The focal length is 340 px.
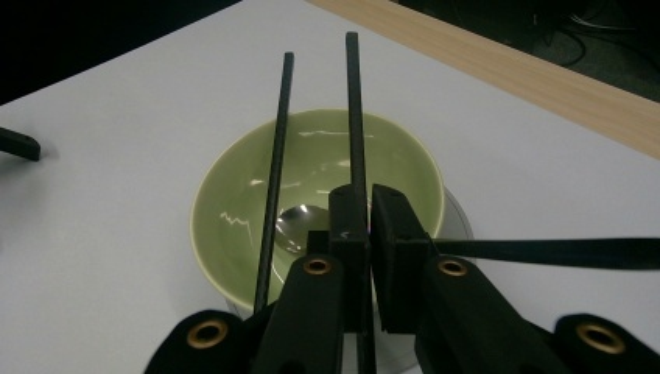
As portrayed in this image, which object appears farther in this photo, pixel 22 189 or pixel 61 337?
pixel 22 189

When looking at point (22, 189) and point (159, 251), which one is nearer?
point (159, 251)

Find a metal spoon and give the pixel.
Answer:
[301,223]

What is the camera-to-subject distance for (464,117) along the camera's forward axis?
0.283m

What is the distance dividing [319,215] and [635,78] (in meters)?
1.709

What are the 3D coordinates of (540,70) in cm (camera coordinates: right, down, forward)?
(21.6, -11.8, 34.2)

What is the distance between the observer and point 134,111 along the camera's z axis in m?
0.336

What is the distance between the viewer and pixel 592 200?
223 millimetres

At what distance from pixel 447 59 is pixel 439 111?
0.372 feet

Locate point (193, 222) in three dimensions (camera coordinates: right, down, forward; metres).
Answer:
(-0.065, 0.017, 0.162)

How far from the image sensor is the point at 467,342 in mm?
51

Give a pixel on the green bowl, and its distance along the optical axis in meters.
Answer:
(234, 194), 0.194 meters

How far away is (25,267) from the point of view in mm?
239

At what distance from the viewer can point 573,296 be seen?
0.618 feet

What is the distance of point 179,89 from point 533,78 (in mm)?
360

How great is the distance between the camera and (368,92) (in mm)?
315

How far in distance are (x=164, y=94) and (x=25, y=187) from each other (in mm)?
145

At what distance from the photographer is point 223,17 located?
17.39 inches
